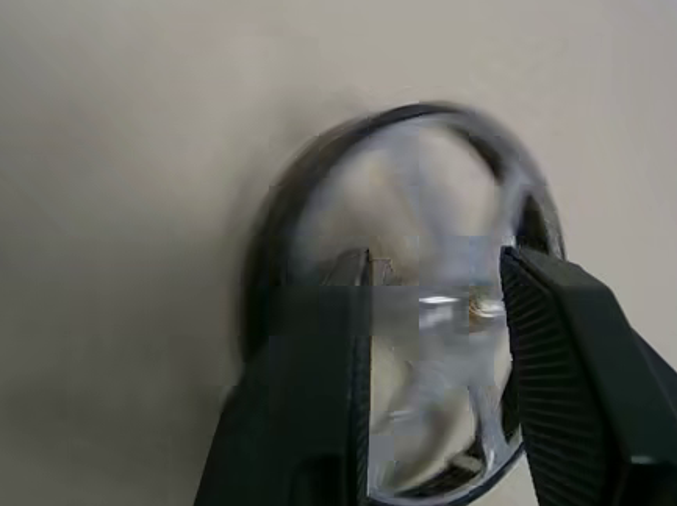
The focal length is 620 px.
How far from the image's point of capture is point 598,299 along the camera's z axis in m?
0.076

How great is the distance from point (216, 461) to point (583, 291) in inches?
1.89

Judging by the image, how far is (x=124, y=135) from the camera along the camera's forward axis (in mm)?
113

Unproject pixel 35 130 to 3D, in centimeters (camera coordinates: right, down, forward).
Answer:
(-5.1, -2.1, 10.4)

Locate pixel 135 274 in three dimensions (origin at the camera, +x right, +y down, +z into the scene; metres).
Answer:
(-0.034, 0.003, 0.104)

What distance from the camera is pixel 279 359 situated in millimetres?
70

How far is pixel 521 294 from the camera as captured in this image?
0.087 meters

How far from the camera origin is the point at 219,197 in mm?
119

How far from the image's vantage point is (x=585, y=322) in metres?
0.072

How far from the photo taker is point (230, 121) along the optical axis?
0.125m

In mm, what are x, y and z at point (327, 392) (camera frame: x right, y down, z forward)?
(-1, 15, 66)

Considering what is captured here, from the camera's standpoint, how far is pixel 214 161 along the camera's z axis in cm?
12.1

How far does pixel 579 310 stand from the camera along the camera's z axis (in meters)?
0.073
